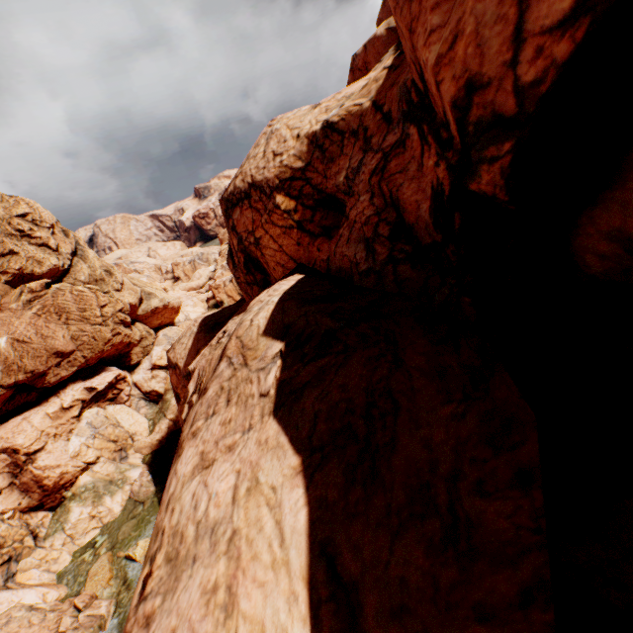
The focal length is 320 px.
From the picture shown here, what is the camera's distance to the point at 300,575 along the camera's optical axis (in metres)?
4.90

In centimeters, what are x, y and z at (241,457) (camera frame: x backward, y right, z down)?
(-696, -164, 310)

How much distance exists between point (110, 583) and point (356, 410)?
29.6 m

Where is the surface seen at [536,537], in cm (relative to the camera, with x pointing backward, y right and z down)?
(-425, 296, 297)

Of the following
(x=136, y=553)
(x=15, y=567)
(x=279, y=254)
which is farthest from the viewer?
(x=15, y=567)

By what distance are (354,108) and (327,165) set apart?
1.99 meters

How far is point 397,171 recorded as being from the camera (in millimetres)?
9227

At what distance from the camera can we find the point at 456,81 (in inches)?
225

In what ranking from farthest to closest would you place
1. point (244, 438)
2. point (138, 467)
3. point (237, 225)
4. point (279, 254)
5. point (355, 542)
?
1. point (138, 467)
2. point (237, 225)
3. point (279, 254)
4. point (244, 438)
5. point (355, 542)

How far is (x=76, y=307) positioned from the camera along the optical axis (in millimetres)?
34156

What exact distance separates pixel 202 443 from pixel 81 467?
106ft

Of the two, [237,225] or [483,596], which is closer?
[483,596]

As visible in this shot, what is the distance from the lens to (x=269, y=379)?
806 centimetres

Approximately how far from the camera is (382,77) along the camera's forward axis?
34.0 feet

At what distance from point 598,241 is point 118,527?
38.1 metres

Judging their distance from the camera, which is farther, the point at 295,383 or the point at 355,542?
the point at 295,383

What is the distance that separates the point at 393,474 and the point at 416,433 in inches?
29.8

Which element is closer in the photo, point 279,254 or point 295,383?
point 295,383

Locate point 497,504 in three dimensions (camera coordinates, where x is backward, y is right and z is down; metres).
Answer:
(-4.42, 2.52, 2.63)

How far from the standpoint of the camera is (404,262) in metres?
9.48

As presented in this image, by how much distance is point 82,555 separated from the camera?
27312mm

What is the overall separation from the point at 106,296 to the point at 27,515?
22125mm

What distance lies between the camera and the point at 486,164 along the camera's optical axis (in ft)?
20.5
